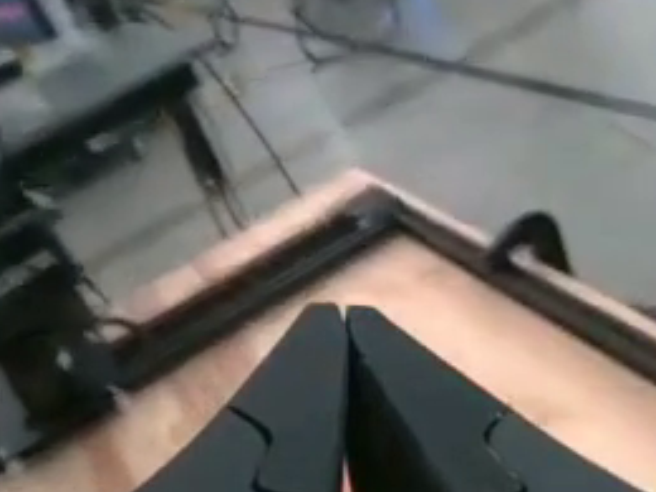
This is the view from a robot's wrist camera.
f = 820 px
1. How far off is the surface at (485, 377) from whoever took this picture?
The z-distance from the camera to the surface at (485, 377) is 60.5 cm.
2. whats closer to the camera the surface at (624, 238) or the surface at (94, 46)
Of the surface at (624, 238) and the surface at (94, 46), the lower depth value goes to the surface at (94, 46).
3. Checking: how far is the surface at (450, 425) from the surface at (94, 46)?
Straight-line distance, the surface at (450, 425) to the surface at (94, 46): 143.2 cm.
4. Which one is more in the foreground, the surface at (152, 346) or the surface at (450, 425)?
Between the surface at (152, 346) and the surface at (450, 425), the lens is nearest to the surface at (450, 425).
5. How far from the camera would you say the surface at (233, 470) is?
Measured from the camera, the surface at (233, 470) is 6.4 cm away.
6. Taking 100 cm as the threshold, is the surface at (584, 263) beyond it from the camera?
yes
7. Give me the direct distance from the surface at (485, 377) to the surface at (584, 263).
The segment joining the surface at (485, 377) and the surface at (584, 263) has a length of 140.2 cm.
